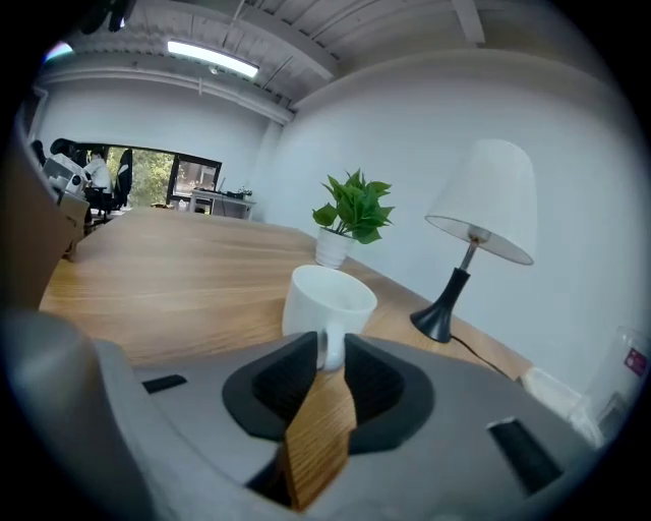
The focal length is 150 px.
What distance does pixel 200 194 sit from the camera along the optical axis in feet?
6.036

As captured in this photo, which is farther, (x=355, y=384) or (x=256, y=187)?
(x=256, y=187)

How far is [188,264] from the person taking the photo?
214 millimetres

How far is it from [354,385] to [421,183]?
111.1 centimetres

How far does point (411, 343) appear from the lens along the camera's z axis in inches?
8.40

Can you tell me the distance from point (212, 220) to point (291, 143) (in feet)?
7.622

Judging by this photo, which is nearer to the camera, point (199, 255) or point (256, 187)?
point (199, 255)

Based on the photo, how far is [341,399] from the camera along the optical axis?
0.108 m

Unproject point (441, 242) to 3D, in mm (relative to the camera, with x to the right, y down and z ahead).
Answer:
(673, -83, 765)

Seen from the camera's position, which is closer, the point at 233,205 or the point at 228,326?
the point at 228,326

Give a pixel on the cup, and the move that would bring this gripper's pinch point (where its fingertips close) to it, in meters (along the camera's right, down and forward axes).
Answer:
[327, 296], offset (0.008, -0.007, 0.068)

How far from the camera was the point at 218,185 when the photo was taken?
8.728 ft

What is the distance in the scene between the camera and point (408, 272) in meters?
0.904

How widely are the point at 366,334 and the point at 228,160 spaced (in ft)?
12.336

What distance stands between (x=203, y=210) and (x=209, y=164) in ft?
3.168

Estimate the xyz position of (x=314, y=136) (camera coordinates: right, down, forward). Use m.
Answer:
(-0.144, -1.550, 1.681)

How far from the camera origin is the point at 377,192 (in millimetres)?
430

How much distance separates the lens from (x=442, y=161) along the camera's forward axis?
0.725m
